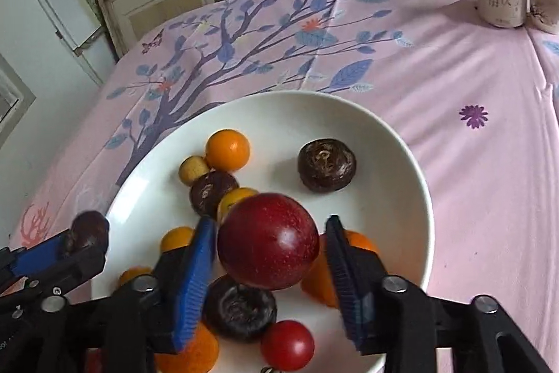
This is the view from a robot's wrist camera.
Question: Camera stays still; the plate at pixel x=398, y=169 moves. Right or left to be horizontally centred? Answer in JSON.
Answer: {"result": "left"}

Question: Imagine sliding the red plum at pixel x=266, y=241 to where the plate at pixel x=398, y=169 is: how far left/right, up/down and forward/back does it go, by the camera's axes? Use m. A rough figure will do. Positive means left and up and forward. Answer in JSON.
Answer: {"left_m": -0.08, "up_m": 0.02, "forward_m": 0.08}

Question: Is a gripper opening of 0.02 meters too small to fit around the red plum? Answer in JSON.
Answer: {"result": true}

